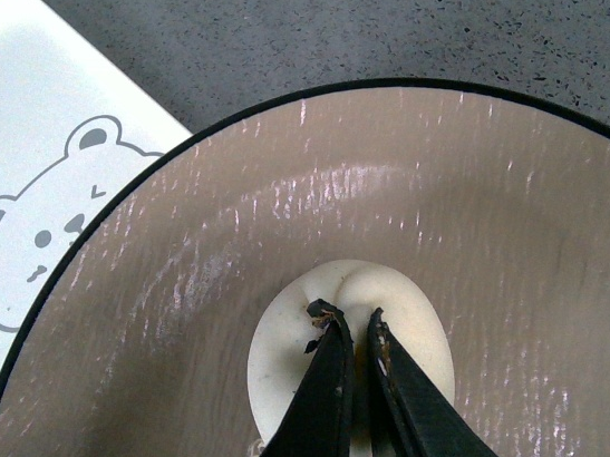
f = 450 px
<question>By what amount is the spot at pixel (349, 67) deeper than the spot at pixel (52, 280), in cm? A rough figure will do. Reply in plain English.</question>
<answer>Just about 8 centimeters.</answer>
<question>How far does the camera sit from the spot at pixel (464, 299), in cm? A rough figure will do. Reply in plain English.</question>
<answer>14 centimeters.</answer>
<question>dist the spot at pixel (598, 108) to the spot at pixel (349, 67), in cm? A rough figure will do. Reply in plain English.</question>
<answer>Straight line: 11 centimeters.</answer>
